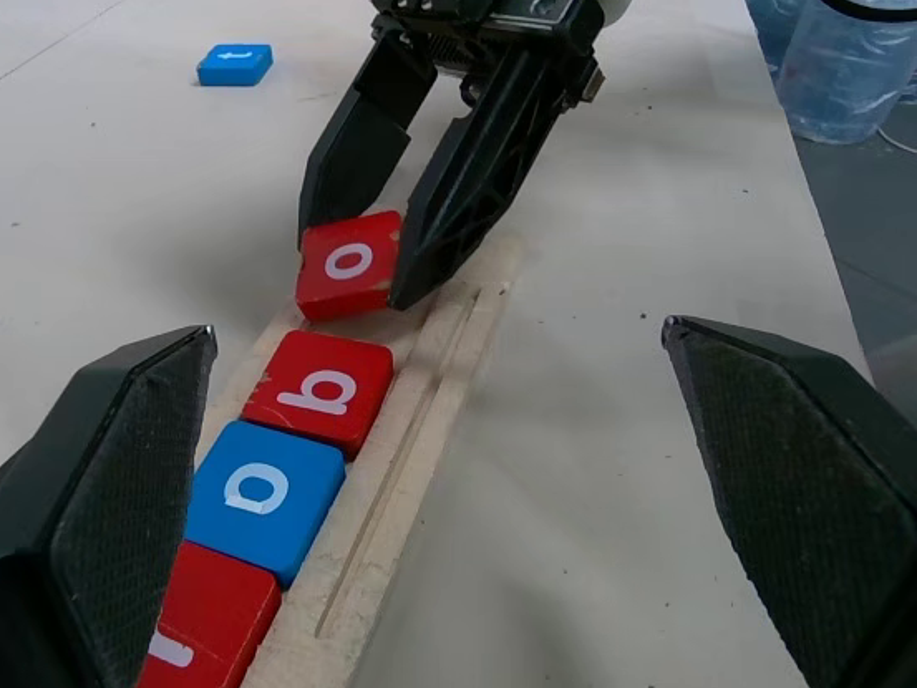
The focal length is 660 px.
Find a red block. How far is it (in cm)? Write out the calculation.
Pixel: (322, 390)
Opposite edges: (267, 365), (378, 407)
Apparent size = √((378 − 267)² + (407 − 365)²) = 119 px
Actual size ≈ 3.1 cm
Depth = focal length × actual size / apparent size = 660 × 3.1 / 119 = 17.2 cm
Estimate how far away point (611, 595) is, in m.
0.14
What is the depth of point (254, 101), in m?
0.31
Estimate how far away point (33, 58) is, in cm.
37.2
